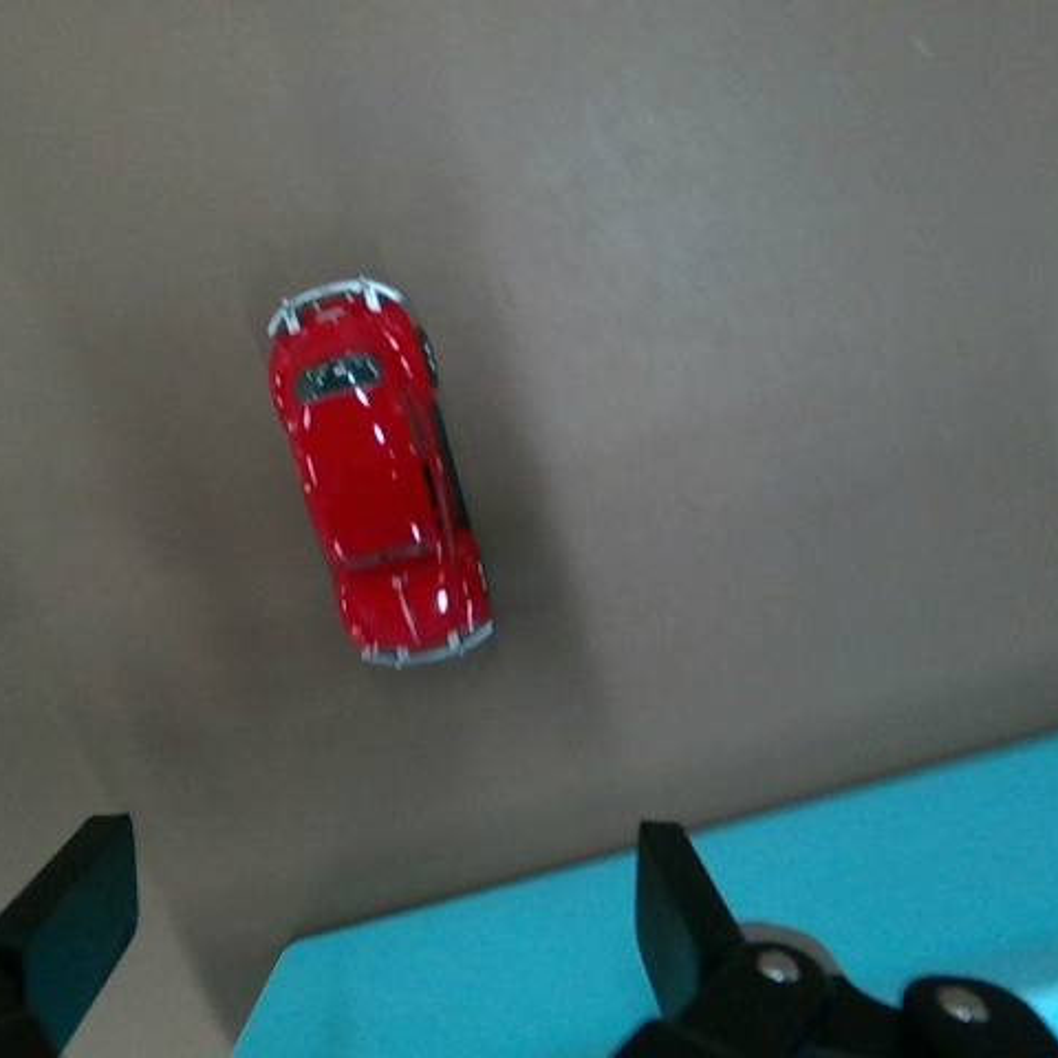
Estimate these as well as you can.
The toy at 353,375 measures 4.3 cm across.
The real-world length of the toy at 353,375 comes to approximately 11.3 cm.
